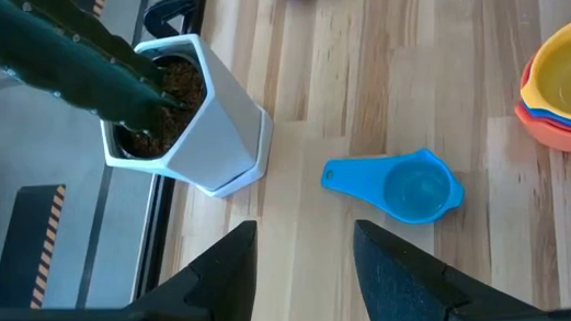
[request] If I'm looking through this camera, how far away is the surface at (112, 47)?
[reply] 0.25 m
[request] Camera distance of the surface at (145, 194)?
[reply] 1.71 m
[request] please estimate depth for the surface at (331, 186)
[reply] 0.36 m
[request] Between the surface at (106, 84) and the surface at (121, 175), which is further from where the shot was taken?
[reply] The surface at (121, 175)
